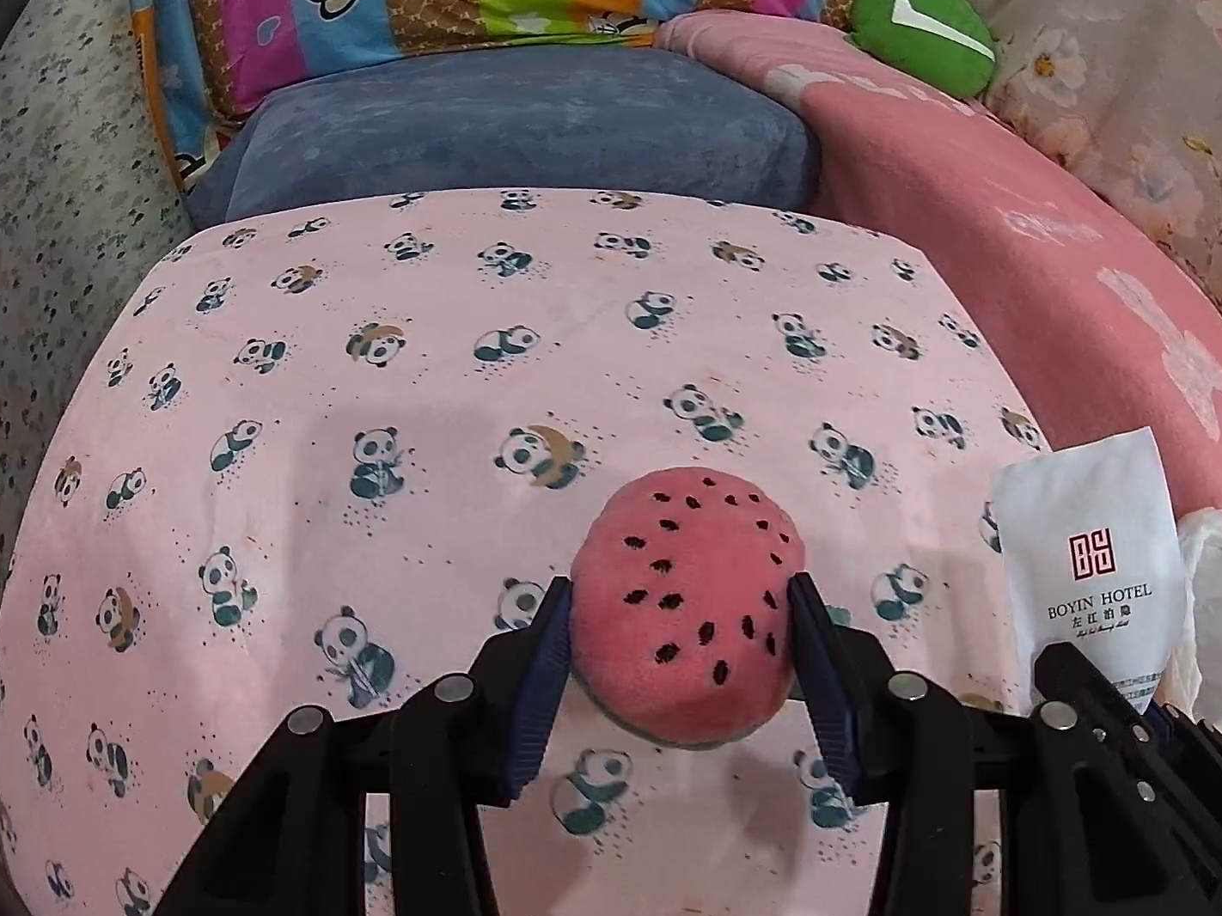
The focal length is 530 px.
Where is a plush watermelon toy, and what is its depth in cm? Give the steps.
Position in the image: (687, 558)
Opposite edges: (573, 594), (787, 617)
Size in pixels = sqrt((787 - 573)^2 + (617 - 594)^2) = 215 px
Physical size: about 4.5 cm
Depth = focal length * physical size / size in pixels = 530 * 4.5 / 215 = 11.1 cm
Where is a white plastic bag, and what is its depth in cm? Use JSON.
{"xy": [1084, 520], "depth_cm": 13.5}
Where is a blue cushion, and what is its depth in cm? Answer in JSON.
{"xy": [545, 117], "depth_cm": 46.4}
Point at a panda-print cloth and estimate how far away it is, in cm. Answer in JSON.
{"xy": [330, 458], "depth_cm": 19.5}
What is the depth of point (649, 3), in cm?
67.8
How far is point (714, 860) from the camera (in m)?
0.14
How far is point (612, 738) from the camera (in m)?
0.16
